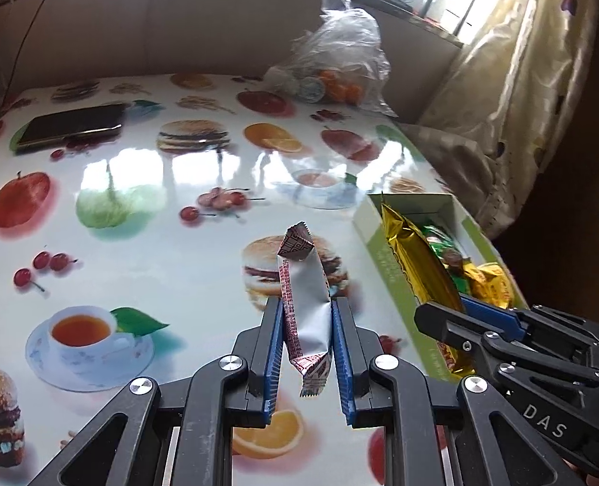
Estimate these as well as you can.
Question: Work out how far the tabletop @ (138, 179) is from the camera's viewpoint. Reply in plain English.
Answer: It's roughly 268 mm from the lens.

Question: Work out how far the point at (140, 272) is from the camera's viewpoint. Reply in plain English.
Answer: It's roughly 211 mm from the lens.

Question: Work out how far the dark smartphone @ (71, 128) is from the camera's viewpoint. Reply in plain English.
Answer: It's roughly 273 mm from the lens.

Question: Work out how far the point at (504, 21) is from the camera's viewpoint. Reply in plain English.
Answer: It's roughly 469 mm from the lens.

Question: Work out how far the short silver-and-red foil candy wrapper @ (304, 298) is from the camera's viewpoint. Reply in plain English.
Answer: It's roughly 115 mm from the lens.

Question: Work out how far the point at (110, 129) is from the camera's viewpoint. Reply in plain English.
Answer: It's roughly 290 mm from the lens.

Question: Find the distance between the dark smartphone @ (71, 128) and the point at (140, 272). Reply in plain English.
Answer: About 244 mm, straight-line.

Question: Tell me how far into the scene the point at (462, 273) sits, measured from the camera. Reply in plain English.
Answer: 256 mm or so.

